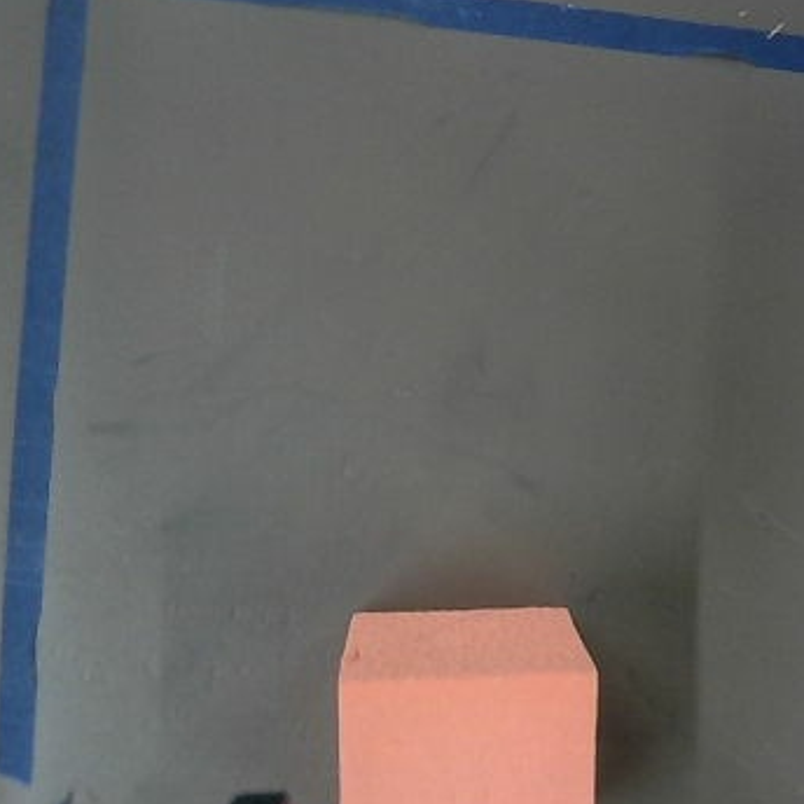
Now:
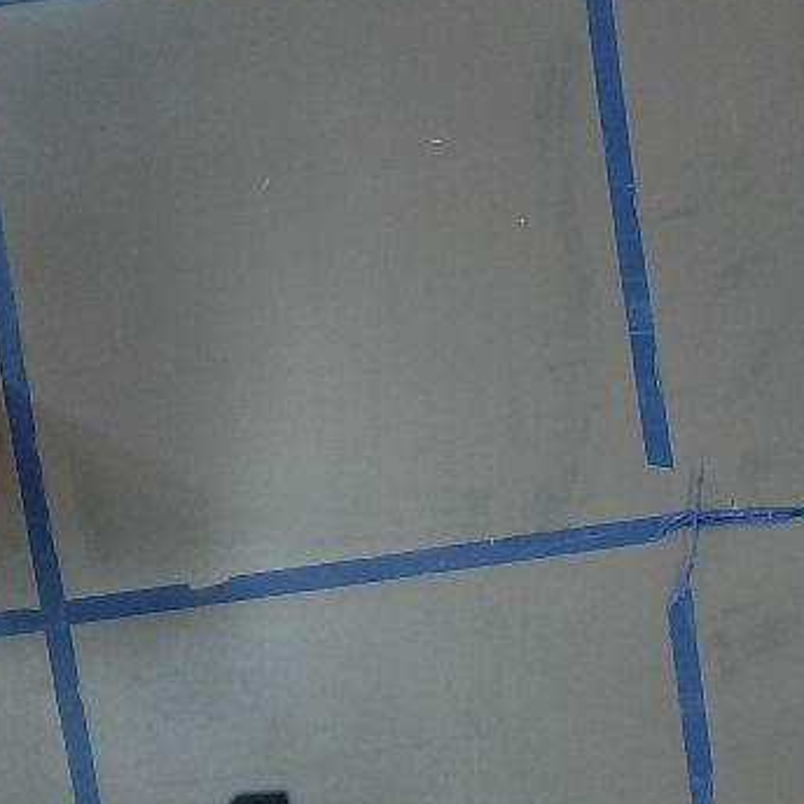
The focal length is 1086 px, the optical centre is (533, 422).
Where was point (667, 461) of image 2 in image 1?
[23, 772]
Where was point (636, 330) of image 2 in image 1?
[16, 577]
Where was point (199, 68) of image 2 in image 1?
out of view
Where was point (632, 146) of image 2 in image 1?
[64, 317]
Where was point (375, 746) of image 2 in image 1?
out of view
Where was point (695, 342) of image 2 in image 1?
[99, 612]
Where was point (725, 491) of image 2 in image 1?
out of view
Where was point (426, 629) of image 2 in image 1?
out of view
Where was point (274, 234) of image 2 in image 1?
out of view
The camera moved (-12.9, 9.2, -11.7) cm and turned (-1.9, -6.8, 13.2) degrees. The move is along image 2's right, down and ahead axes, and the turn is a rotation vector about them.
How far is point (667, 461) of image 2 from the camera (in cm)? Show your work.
In image 1: (23, 772)
Lens distortion: small
With the camera's turn undone = (23, 772) rotated by (1.9, 6.8, -13.2) degrees = (259, 806)
Disparity in x = 259 - 667 = -408 px
Pixels from centre = 259 - 533 = -274 px
Depth = (focal length * move right - pixels from centre * move ahead) / disparity = (1086 * (-12.9) - (-274) * (-11.7)) / (-408) = (-14009.4 - 3205.8) / (-408) = -17215.2 / (-408) = 42.2 cm
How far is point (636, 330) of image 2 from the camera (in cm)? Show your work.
In image 1: (16, 577)
Lens distortion: small
With the camera's turn undone = (16, 577) rotated by (1.9, 6.8, -13.2) degrees = (209, 628)
Disparity in x = 209 - 636 = -427 px
Pixels from centre = 209 - 533 = -324 px
Depth = (focal length * move right - pixels from centre * move ahead) / disparity = (1086 * (-12.9) - (-324) * (-11.7)) / (-427) = (-14009.4 - 3790.8) / (-427) = -17800.2 / (-427) = 41.7 cm
